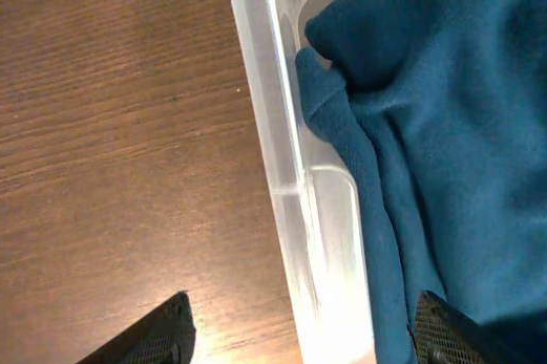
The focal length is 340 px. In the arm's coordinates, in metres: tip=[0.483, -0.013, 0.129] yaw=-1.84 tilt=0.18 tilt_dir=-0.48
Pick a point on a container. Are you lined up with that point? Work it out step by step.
Container: pixel (269, 30)
Where the gripper would land: (297, 181)
Error right in the picture ≈ -0.017 m
Error up in the picture ≈ 0.092 m
Picture right, in the arm's axes = (cos(yaw), sin(yaw)) = (cos(-1.84), sin(-1.84)) = (-0.266, -0.964)
Picture up, in the arm's axes = (-sin(yaw), cos(yaw)) = (0.964, -0.266)
Move = error right × picture right + error up × picture up = -0.017 × (-0.266, -0.964) + 0.092 × (0.964, -0.266) = (0.093, -0.008) m
New position = tip + move = (0.483, -0.013) + (0.093, -0.008) = (0.576, -0.021) m
Distance to move = √(0.093² + (-0.008)²) = 0.093 m
Lined up (within 0.02 m)? 0.093 ≥ 0.02, so no
